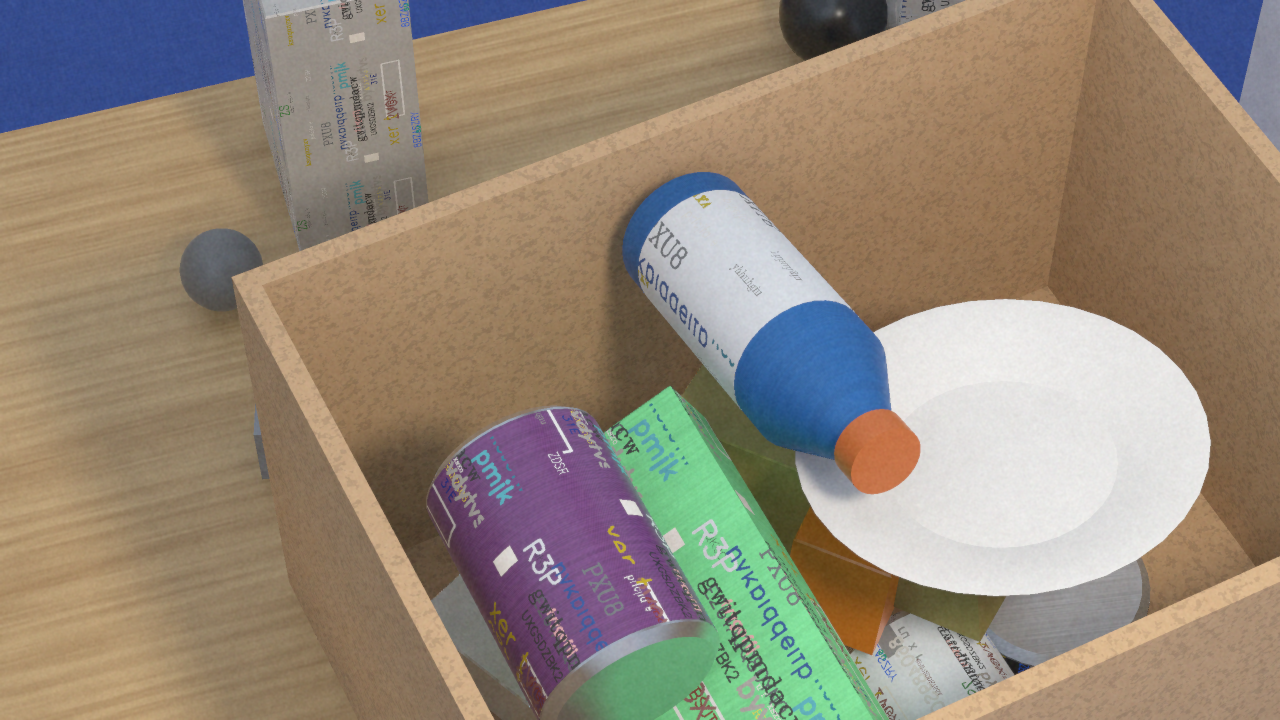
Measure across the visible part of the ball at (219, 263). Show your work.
Real size ≈ 3.8 cm
Edge pixels: (197, 302), (238, 232)
Apparent size = √((238 − 197)² + (302 − 232)²) = 81 px
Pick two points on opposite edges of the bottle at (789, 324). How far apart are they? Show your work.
Real size ≈ 5.8 cm
Edge pixels: (722, 387), (831, 287)
Apparent size = √((831 − 722)² + (387 − 287)²) = 148 px
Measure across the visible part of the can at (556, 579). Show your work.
Real size ≈ 7.2 cm
Edge pixels: (485, 621), (654, 524)
Apparent size = √((654 − 485)² + (621 − 524)²) = 195 px
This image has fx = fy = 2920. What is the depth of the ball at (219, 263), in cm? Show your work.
Distance = focal length × real size ÷ apparent size = 2920 × 3.8 ÷ 81 = 137.0 cm
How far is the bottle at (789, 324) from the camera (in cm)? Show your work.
Distance = focal length × real size ÷ apparent size = 2920 × 5.8 ÷ 148 = 114.4 cm
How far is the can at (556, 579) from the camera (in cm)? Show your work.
Distance = focal length × real size ÷ apparent size = 2920 × 7.2 ÷ 195 = 107.8 cm
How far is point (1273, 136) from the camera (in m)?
1.755
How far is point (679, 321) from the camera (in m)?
1.167
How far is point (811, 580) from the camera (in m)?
1.187
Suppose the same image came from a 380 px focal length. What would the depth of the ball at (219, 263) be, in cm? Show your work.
Distance = focal length × real size ÷ apparent size = 380 × 3.8 ÷ 81 = 17.8 cm
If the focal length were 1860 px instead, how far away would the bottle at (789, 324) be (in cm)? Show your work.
Distance = focal length × real size ÷ apparent size = 1860 × 5.8 ÷ 148 = 72.9 cm
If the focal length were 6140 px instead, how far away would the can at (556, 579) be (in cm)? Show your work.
Distance = focal length × real size ÷ apparent size = 6140 × 7.2 ÷ 195 = 226.7 cm
